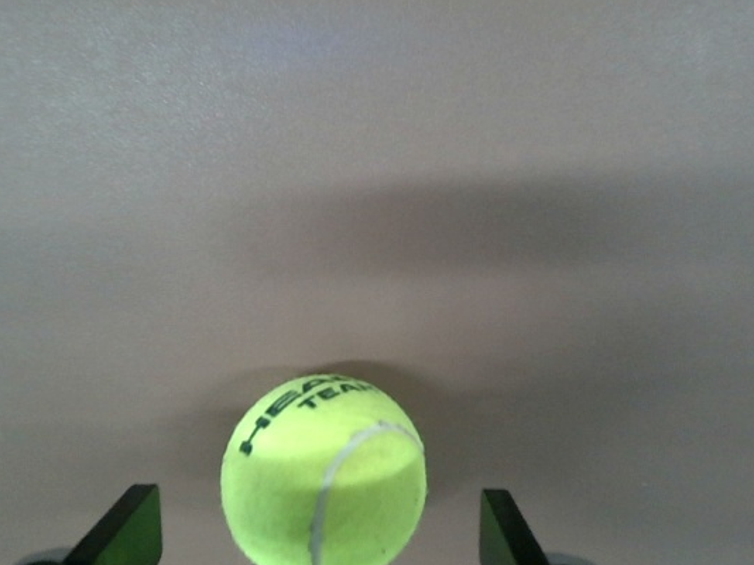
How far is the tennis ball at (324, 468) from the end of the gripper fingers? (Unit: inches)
0.6
